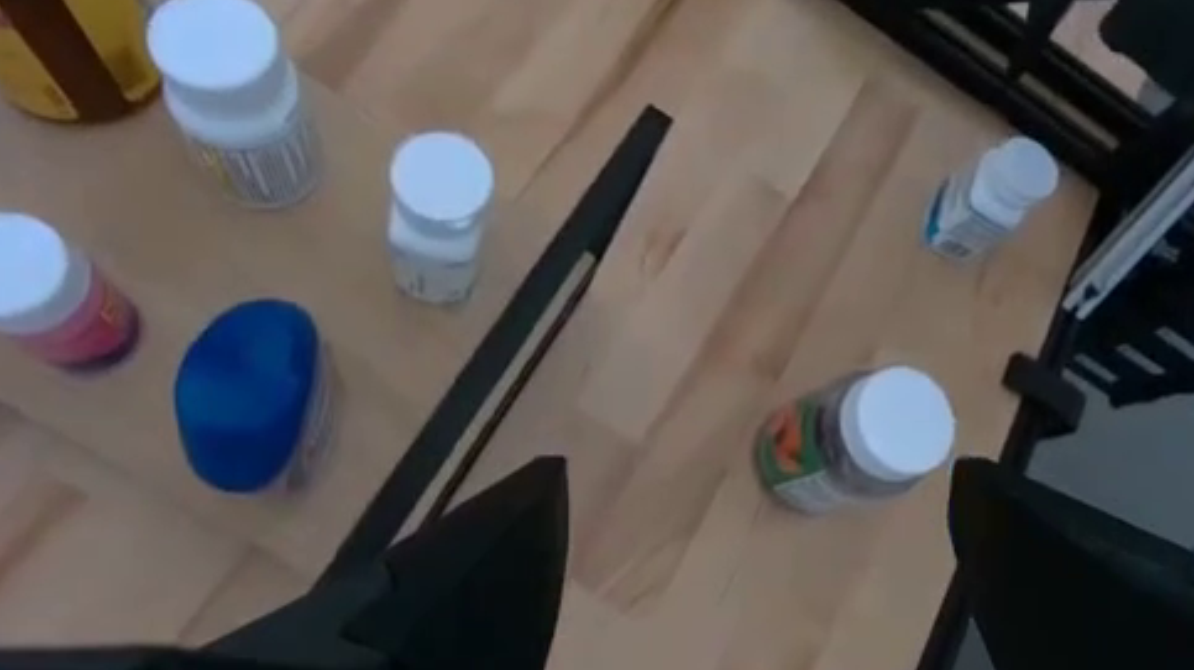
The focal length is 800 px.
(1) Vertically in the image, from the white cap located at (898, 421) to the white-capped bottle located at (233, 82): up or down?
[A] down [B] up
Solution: B
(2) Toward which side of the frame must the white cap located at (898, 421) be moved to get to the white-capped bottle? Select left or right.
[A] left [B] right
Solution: A
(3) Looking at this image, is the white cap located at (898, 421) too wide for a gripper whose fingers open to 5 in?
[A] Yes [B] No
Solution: B
